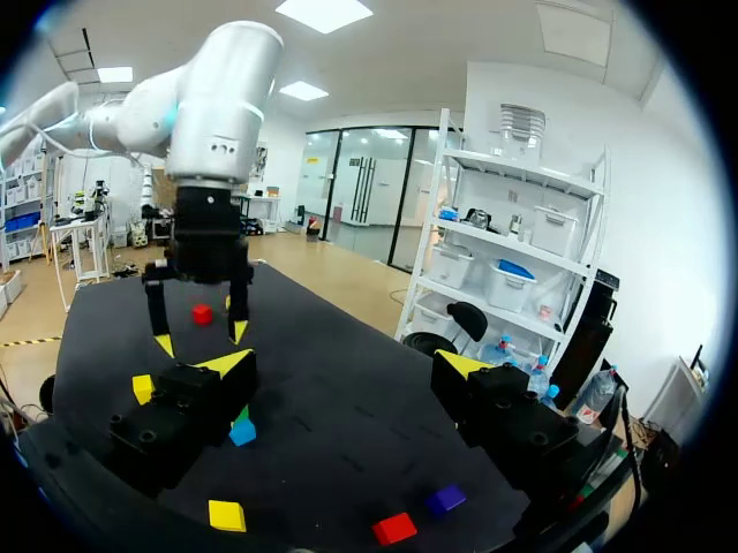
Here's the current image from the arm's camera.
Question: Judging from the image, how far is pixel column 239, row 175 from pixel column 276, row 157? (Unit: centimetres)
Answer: It comes to 480.3 centimetres.

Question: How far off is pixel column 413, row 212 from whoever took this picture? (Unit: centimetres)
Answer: That's 343.0 centimetres.

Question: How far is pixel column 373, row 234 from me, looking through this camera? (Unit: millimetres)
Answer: It's about 3946 millimetres away.

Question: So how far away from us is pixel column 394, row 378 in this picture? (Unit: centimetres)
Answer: 39.6 centimetres or so.

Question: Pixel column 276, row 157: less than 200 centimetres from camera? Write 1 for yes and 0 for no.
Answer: 0

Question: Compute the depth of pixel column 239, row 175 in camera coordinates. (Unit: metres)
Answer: Estimated at 0.196 metres.

